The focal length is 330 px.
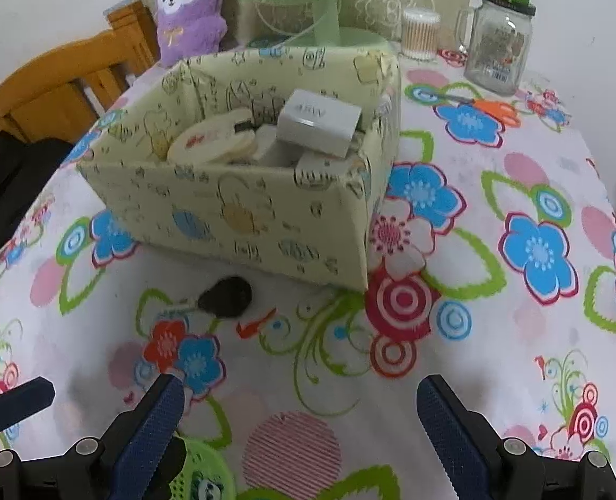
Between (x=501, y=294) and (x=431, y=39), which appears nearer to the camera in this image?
(x=501, y=294)

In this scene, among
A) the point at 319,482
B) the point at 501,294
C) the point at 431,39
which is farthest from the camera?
the point at 431,39

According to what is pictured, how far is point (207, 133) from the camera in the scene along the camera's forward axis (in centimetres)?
25.3

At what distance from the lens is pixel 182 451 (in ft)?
0.357

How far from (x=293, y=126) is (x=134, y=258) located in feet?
0.559

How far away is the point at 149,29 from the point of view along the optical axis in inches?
18.85

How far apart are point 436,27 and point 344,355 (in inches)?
17.79

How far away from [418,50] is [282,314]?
42.7cm

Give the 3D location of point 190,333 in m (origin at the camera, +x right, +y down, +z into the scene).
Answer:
(-0.082, 0.057, 0.211)

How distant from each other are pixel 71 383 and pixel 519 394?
1.092 feet

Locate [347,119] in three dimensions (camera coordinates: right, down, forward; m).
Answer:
(0.030, -0.099, 0.232)

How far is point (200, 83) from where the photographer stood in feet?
0.893

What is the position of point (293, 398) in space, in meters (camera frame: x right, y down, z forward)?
(-0.008, 0.089, 0.181)

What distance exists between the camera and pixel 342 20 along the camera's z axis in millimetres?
454

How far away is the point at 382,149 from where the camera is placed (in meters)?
0.172

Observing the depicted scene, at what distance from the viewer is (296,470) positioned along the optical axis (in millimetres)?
157

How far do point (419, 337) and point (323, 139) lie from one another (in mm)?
155

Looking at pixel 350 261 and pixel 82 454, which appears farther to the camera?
pixel 350 261

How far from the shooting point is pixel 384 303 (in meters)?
0.209

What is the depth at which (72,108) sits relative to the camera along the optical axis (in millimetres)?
667

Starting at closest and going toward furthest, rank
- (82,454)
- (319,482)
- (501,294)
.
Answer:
(82,454) → (319,482) → (501,294)

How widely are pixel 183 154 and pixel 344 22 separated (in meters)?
0.413

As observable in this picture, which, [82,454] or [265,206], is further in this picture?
[265,206]
